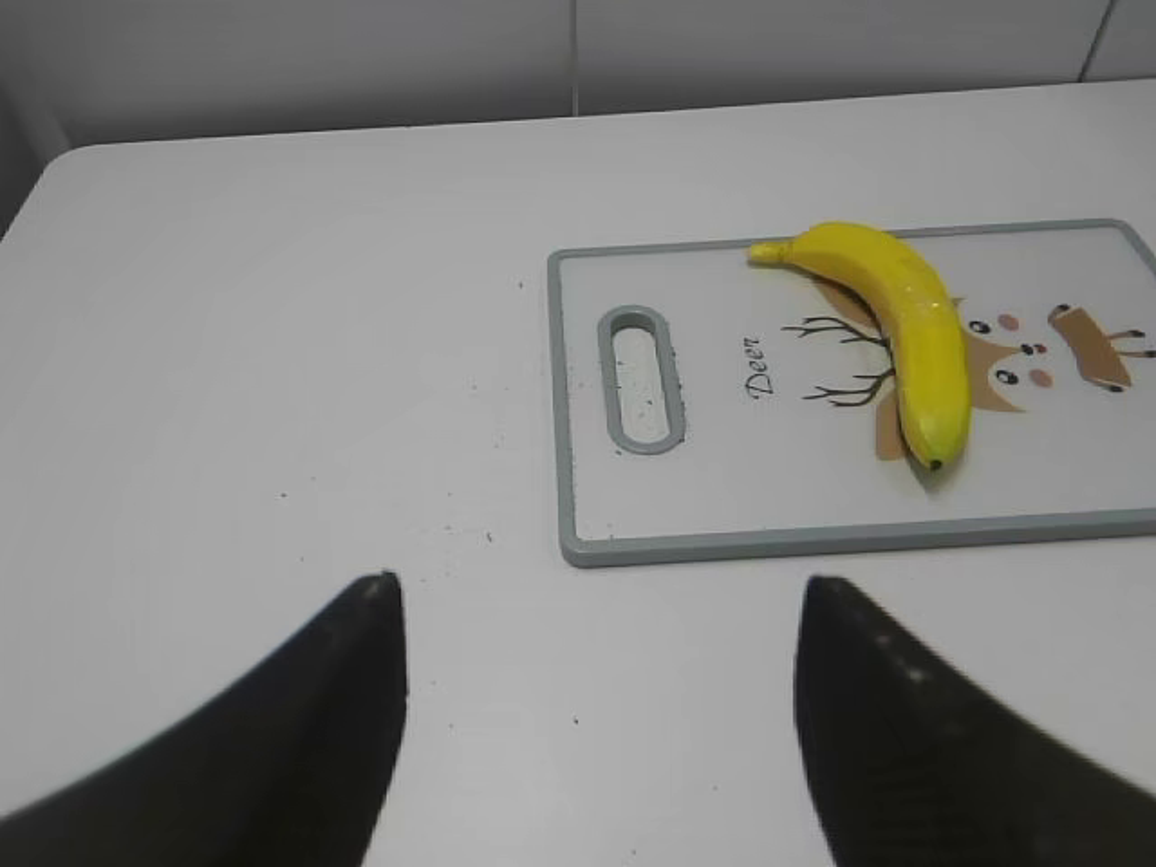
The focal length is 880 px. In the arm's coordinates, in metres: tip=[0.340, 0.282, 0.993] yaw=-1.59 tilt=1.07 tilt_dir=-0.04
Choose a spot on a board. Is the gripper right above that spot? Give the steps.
Board: at (564, 403)
Going straight down, the gripper lands: below the image
Error right in the image ~ -0.002 m
Error up in the image ~ 0.265 m
Image right, in the arm's axes = (cos(yaw), sin(yaw)) = (cos(-1.59), sin(-1.59)) = (-0.019, -1.000)
Image up, in the arm's axes = (-sin(yaw), cos(yaw)) = (1.000, -0.019)
Move = error right * image right + error up * image up = -0.002 * (-0.019, -1.000) + 0.265 * (1.000, -0.019) = (0.265, -0.003) m
Goal = tip + move = (0.340, 0.282) + (0.265, -0.003) = (0.605, 0.279) m
Length of the move = sqrt(0.265**2 + (-0.003)**2) = 0.265 m
Lined up (within 0.02 m)? 0.265 >= 0.02, so no
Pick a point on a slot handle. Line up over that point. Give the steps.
Slot handle: at (642, 378)
Going straight down, the gripper lands: below the image
Error right in the image ~ 0.041 m
Error up in the image ~ 0.283 m
Image right, in the arm's axes = (cos(yaw), sin(yaw)) = (cos(-1.59), sin(-1.59)) = (-0.019, -1.000)
Image up, in the arm's axes = (-sin(yaw), cos(yaw)) = (1.000, -0.019)
Move = error right * image right + error up * image up = 0.041 * (-0.019, -1.000) + 0.283 * (1.000, -0.019) = (0.282, -0.046) m
Goal = tip + move = (0.340, 0.282) + (0.282, -0.046) = (0.622, 0.236) m
Length of the move = sqrt(0.282**2 + (-0.046)**2) = 0.286 m
Lined up before the move (within 0.02 m)? 0.286 >= 0.02, so no
